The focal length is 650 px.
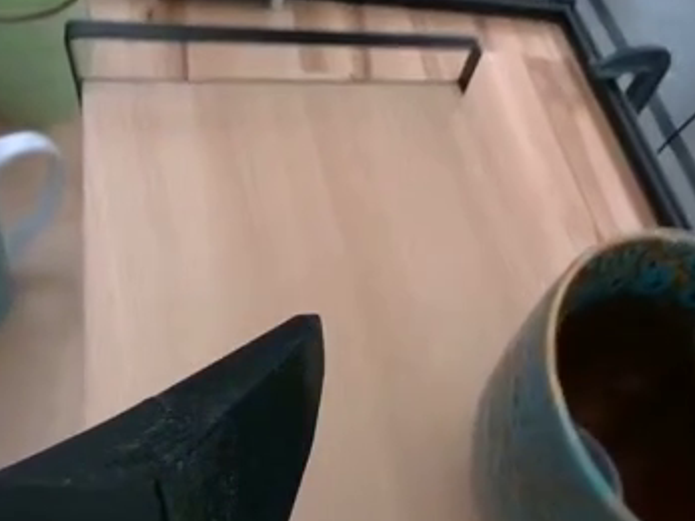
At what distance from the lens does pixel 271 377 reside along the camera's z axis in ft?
0.280

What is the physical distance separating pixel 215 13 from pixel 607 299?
0.495 meters

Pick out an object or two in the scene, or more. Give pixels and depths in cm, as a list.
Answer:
- dark mug (663, 403): 22.2 cm

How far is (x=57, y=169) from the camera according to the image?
1.276 ft

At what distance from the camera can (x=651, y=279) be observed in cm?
19.4

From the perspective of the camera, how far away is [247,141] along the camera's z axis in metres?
0.326

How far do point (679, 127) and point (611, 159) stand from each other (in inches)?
64.82

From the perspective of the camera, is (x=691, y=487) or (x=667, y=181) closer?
(x=691, y=487)

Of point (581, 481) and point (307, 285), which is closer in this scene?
point (581, 481)

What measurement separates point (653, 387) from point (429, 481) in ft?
0.302

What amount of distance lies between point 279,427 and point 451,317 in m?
0.211

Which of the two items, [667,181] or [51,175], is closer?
[51,175]

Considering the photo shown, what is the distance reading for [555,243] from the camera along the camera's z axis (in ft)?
1.690

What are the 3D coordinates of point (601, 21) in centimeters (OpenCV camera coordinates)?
(92.2, -87.4, 222.3)

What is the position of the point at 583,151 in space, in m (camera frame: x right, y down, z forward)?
(0.220, -0.102, 0.581)

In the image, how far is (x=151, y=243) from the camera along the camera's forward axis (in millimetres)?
288

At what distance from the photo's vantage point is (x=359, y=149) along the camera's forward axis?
336mm

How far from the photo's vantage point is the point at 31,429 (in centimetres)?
38.3
